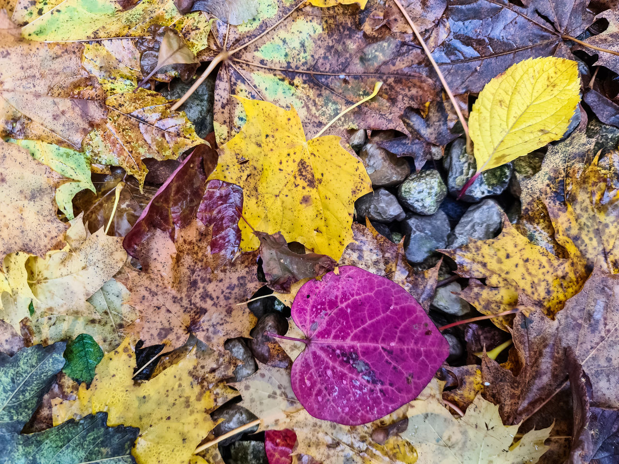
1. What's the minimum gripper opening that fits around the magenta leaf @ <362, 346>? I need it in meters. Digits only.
0.070
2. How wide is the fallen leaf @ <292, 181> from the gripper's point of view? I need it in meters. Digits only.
0.084
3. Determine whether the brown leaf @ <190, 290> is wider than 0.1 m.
No
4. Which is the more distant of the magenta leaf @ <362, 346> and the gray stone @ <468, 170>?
gray stone
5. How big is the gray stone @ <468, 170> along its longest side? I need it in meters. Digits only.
0.035
